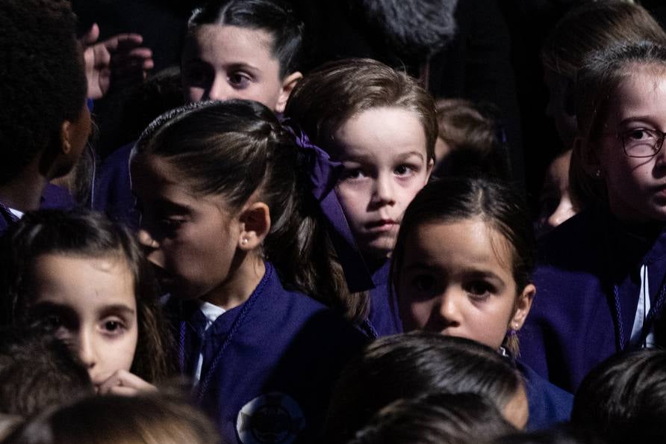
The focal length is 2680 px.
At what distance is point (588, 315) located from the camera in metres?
6.35

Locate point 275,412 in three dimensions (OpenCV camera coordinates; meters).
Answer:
(-0.12, 0.40, 5.63)

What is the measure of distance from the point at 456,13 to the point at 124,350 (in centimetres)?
392

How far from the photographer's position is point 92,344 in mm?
5040

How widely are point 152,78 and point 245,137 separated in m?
2.16

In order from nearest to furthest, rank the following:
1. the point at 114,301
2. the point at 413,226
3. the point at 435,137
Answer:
1. the point at 114,301
2. the point at 413,226
3. the point at 435,137

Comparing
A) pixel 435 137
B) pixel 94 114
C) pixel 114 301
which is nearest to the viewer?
pixel 114 301

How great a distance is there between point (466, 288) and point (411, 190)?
122cm

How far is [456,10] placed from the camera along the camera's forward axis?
883 centimetres

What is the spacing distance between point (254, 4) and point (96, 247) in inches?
110

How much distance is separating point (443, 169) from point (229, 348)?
2.53m

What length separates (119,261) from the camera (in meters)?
5.22

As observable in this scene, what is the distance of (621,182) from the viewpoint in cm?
644

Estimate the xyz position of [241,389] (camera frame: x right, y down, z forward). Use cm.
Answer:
(-19, 36, 571)

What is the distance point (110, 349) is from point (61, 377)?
0.85m

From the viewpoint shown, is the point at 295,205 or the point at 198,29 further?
the point at 198,29

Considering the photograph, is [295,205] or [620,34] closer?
[295,205]

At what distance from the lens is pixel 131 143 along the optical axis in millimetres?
7977

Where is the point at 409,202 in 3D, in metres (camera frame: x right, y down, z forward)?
(0.19, -0.05, 6.79)

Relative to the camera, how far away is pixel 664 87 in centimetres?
647

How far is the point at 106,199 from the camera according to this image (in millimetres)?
7357

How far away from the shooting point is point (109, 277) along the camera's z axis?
5152 millimetres

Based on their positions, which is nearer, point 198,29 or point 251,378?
point 251,378
